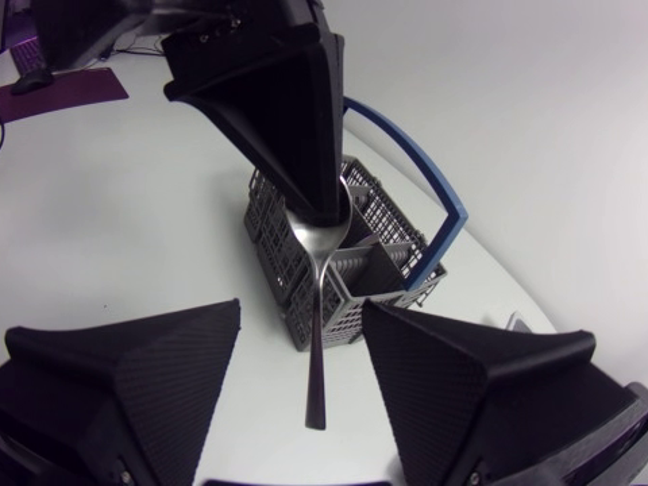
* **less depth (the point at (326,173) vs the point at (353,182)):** the point at (326,173)
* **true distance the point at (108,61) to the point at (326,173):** 954 mm
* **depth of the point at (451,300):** 498 mm
